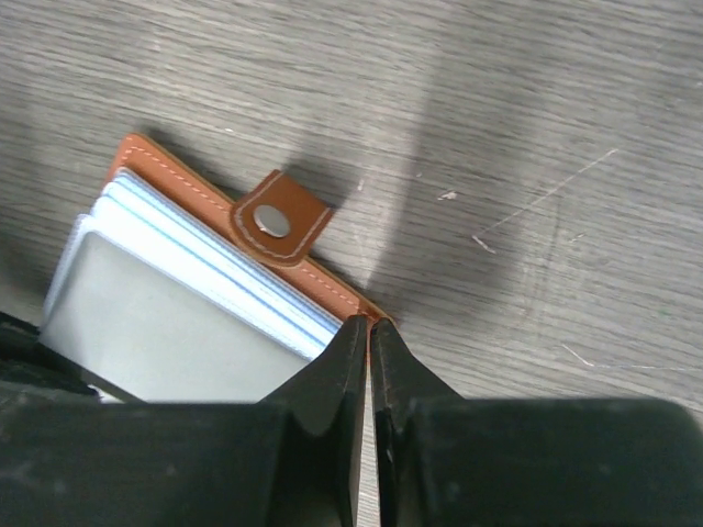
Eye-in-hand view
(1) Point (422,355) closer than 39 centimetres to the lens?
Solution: yes
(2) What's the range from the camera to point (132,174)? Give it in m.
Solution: about 0.147 metres
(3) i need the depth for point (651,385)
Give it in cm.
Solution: about 14.2 centimetres
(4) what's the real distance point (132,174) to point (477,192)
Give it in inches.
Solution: about 4.1 inches
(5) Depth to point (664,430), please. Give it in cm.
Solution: about 3.1 centimetres
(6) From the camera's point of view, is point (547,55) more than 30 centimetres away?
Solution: no
